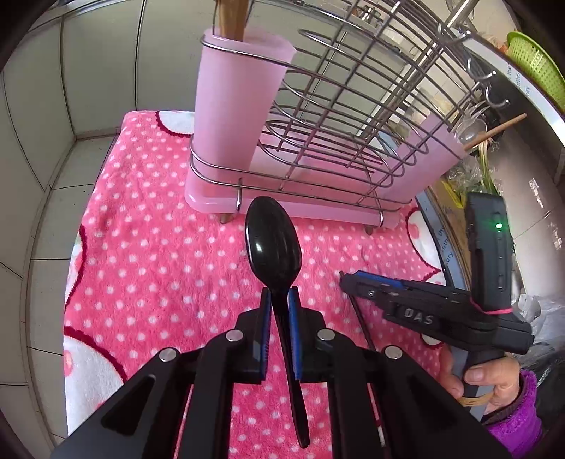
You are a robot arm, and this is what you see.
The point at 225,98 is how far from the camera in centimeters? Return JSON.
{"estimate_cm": 11.3}

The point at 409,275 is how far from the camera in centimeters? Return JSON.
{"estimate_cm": 27.0}

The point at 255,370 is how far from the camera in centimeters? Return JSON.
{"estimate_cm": 6.4}

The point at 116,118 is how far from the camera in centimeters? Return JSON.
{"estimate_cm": 66.6}

